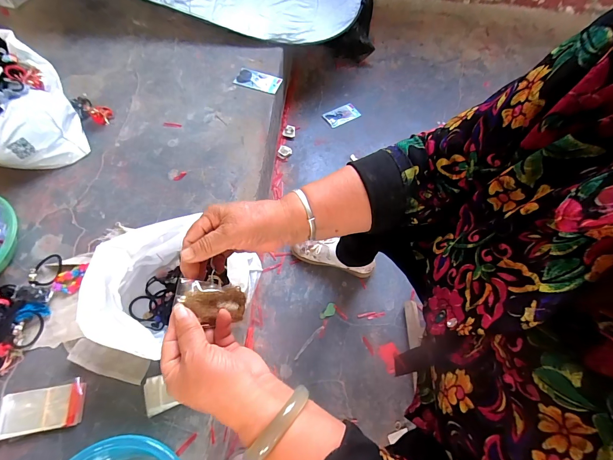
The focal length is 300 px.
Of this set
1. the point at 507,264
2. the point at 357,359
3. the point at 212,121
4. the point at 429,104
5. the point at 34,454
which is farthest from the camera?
the point at 429,104

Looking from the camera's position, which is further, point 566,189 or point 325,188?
point 325,188

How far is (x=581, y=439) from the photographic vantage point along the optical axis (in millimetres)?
172

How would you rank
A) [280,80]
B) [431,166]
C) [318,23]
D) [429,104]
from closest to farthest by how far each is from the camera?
[431,166], [280,80], [318,23], [429,104]

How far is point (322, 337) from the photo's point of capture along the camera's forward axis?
2.552ft

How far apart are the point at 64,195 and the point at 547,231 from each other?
91.2 cm

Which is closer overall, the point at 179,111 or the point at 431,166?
the point at 431,166

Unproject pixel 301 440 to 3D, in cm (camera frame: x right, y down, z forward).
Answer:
(-0.4, 16.5, 23.7)

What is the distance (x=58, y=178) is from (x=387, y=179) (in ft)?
2.65

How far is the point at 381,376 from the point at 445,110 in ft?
3.32

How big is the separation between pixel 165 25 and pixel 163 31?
43 millimetres

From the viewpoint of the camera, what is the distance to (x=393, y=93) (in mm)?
1223

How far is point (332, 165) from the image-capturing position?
3.451 ft

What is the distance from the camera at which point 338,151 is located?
107.7 centimetres

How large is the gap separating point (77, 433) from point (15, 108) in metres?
0.69

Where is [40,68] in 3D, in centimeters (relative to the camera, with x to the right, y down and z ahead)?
(-67.0, -40.7, 75.9)

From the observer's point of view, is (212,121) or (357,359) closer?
(357,359)

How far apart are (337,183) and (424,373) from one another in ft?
0.96

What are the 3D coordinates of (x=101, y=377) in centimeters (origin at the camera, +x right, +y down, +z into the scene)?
(-37.2, 26.8, 54.6)

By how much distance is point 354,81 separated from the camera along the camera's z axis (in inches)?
49.49

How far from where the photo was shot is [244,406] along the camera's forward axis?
24.6 centimetres

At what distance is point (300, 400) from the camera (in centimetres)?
26.3

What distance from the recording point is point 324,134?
43.89 inches
